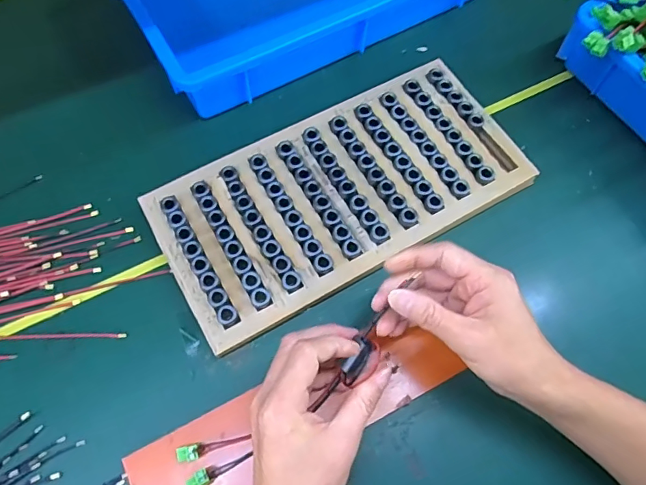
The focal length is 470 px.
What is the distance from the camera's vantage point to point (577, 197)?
49.1 cm

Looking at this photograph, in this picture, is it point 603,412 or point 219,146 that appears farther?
point 219,146

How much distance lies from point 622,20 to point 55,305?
23.82 inches

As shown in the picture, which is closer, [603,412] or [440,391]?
[603,412]

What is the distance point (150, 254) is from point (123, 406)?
0.457 feet

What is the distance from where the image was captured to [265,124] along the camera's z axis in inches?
20.41

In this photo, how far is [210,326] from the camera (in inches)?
16.12

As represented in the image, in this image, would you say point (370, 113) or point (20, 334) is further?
point (370, 113)

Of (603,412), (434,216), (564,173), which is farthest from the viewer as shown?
(564,173)

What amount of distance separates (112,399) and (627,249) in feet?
1.669

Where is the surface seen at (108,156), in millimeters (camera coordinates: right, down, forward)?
(-226, -91, 497)

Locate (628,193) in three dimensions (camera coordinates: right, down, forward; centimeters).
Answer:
(31.4, -5.1, 48.4)

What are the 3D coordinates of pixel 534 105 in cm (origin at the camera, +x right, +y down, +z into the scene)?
(23.9, -15.5, 53.2)

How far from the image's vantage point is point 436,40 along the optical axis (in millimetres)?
663

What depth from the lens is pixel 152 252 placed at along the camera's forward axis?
460mm

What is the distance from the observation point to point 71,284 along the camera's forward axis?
44.1 cm

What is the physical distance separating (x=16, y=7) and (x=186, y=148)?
0.313m

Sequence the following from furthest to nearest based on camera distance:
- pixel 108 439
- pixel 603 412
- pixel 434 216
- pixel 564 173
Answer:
1. pixel 564 173
2. pixel 434 216
3. pixel 108 439
4. pixel 603 412

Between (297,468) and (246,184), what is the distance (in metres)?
0.258

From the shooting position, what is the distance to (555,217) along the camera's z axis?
489mm

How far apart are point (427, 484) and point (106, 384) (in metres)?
0.282

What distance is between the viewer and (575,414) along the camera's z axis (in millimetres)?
333

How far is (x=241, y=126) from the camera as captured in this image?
20.31 inches
